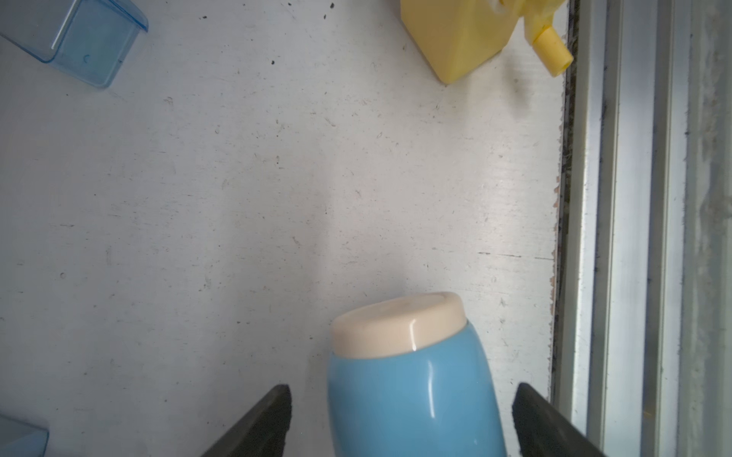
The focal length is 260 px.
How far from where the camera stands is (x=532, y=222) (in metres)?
0.153

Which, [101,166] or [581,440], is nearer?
[581,440]

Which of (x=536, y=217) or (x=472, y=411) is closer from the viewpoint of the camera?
(x=472, y=411)

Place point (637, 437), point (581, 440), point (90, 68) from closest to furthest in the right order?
1. point (581, 440)
2. point (637, 437)
3. point (90, 68)

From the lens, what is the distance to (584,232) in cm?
15.2

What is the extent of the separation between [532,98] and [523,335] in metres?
0.134

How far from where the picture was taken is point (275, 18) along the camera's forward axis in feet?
0.548

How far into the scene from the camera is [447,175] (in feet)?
0.512

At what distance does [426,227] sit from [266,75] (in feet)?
0.453

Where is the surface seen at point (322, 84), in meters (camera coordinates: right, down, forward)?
(-0.037, -0.093, 0.163)

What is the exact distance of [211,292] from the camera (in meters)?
0.161

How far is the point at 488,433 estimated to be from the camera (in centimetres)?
7.5

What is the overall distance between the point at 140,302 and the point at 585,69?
1.018 feet

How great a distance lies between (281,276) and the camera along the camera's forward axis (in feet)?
0.520

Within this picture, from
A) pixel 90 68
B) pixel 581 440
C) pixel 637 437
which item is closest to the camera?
pixel 581 440

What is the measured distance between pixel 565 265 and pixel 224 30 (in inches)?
10.15

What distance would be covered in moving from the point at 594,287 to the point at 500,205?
0.238 ft

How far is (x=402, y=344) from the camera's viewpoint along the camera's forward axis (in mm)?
75

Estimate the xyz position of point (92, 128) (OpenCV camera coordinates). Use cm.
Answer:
(-19.3, -7.0, 17.1)

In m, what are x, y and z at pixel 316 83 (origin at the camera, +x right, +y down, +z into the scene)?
(-0.041, -0.094, 0.163)

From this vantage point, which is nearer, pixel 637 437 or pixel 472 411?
pixel 472 411

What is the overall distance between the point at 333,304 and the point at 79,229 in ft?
0.575

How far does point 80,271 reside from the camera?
0.167 meters
